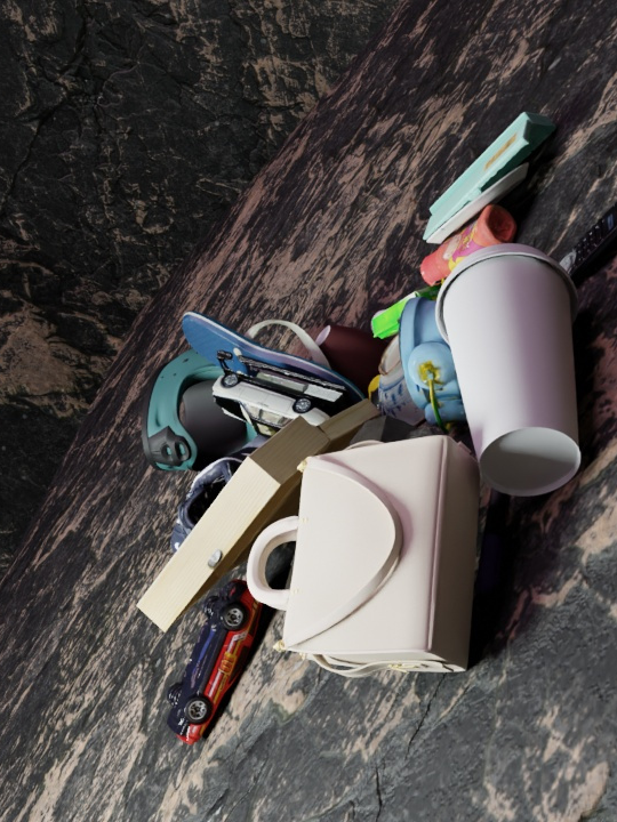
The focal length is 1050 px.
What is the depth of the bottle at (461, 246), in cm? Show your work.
Opposite edges: (420, 271), (513, 217)
Physical size across the view ≈ 13.2 cm
Size in the image = √((513 - 420)² + (271 - 217)²) = 108 px
Distance from the camera = focal length · physical size / size in the image = 1050 · 13.2 / 108 = 128.3 cm
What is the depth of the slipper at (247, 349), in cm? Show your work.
Opposite edges: (181, 325), (360, 400)
Physical size across the view ≈ 25.1 cm
Size in the image = √((360 - 181)² + (400 - 325)²) = 194 px
Distance from the camera = focal length · physical size / size in the image = 1050 · 25.1 / 194 = 135.9 cm
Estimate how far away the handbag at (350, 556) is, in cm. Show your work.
Opposite edges: (362, 443), (362, 676)
Physical size across the view ≈ 19.3 cm
Size in the image = 676 - 443 = 233 px
Distance from the camera = focal length · physical size / size in the image = 1050 · 19.3 / 233 = 87.0 cm
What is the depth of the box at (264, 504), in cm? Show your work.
Opposite edges: (358, 402), (164, 631)
Physical size across the view ≈ 33.5 cm
Size in the image = √((358 - 164)² + (631 - 402)²) = 300 px
Distance from the camera = focal length · physical size / size in the image = 1050 · 33.5 / 300 = 117.2 cm
